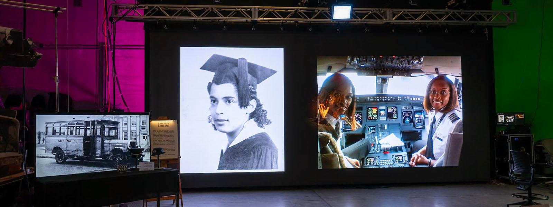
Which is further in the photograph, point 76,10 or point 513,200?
point 76,10

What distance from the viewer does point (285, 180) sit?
6.90m

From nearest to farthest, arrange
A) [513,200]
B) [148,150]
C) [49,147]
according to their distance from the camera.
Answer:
[49,147] < [148,150] < [513,200]

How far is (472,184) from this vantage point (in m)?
7.25

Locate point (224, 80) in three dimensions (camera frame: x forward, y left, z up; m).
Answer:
(6.79, 0.95, 0.43)

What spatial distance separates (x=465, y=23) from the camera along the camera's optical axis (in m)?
7.01

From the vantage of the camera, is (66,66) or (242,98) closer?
(242,98)

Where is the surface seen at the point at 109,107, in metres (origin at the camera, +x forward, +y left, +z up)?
(6.24, 2.80, -0.06)

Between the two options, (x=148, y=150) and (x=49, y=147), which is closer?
(x=49, y=147)

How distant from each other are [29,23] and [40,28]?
254mm

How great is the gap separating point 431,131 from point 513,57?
2553 mm

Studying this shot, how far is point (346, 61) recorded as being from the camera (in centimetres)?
712

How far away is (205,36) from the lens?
22.6 feet

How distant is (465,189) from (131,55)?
730 centimetres

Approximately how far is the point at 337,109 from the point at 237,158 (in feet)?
6.81

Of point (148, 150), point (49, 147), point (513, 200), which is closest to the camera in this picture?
point (49, 147)

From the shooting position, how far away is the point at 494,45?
784cm

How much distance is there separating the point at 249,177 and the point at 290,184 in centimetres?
78

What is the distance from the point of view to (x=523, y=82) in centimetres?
772

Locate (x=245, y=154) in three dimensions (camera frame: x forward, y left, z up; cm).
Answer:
(678, 56, -93)

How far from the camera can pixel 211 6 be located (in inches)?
253

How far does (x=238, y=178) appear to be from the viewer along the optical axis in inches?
268

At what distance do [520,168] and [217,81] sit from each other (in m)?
5.06
